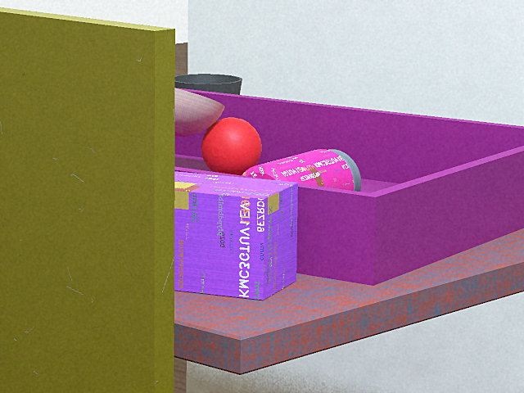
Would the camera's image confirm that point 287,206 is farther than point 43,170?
Yes

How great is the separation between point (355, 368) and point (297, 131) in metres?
0.62

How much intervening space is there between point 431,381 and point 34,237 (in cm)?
119.7

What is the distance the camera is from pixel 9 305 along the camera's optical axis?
5.119ft

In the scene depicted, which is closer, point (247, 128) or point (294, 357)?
point (294, 357)

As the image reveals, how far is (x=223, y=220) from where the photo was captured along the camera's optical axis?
1.65 metres

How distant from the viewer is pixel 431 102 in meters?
2.58

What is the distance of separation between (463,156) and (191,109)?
28.0 cm

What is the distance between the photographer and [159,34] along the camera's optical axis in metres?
1.42

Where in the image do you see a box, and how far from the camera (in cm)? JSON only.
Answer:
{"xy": [234, 235], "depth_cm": 164.9}

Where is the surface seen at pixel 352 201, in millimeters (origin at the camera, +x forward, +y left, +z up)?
(1702, -75, -4)

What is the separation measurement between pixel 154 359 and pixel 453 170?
1.476 ft

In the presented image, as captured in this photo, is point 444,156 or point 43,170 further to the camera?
point 444,156

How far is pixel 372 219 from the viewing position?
1694 mm

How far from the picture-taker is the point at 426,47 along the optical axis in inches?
101.26

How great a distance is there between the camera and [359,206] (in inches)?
66.90

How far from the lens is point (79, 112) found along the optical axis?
1.48 meters

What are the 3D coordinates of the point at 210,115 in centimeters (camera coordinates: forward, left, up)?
(210.5, 5.2, 8.4)
